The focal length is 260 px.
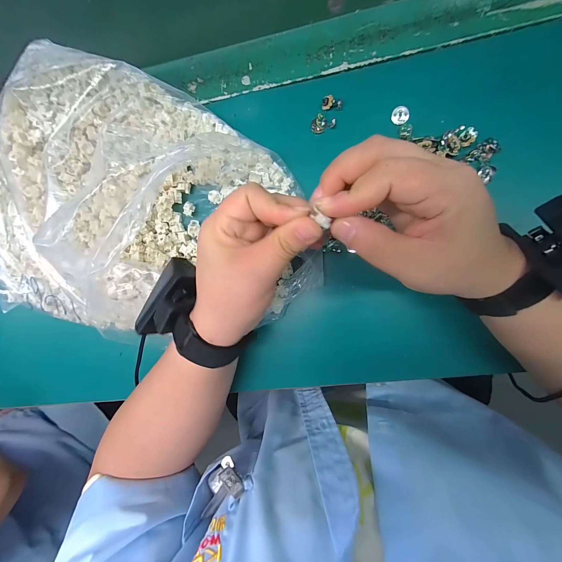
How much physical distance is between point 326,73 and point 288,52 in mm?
43

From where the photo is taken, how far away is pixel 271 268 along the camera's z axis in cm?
16.6

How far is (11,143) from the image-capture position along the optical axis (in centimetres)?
24.9

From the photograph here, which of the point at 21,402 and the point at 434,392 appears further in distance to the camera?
the point at 21,402

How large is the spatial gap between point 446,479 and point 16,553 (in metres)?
0.59

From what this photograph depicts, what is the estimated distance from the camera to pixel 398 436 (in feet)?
0.73

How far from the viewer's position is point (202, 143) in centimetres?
26.7

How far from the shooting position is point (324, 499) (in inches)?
7.68

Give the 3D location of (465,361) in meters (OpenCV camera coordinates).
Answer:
(0.184, 0.080, 0.263)

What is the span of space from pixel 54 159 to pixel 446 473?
43.6cm

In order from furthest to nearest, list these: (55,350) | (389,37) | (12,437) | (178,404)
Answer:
1. (12,437)
2. (55,350)
3. (389,37)
4. (178,404)

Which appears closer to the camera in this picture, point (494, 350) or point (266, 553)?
point (266, 553)

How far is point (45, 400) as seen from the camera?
37.8 centimetres

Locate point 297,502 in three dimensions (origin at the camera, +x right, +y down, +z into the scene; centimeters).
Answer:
(1.2, 16.3, 19.5)

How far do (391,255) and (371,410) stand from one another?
0.19 meters

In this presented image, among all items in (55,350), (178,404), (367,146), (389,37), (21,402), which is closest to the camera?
(367,146)

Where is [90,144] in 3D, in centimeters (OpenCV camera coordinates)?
(-19.1, -13.6, 26.4)

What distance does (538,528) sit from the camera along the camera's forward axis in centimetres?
15.2

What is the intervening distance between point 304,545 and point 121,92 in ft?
1.32

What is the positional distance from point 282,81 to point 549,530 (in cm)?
38.7

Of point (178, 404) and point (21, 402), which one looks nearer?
point (178, 404)

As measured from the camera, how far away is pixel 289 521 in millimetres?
185

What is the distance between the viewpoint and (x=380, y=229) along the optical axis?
14.9 centimetres
